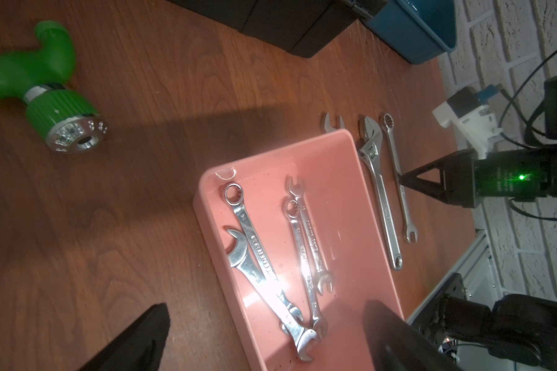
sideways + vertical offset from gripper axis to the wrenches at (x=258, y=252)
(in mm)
Move 12 mm to the left and 76 mm down.
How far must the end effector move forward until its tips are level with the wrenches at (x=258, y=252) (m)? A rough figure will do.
0.11 m along the approach axis.
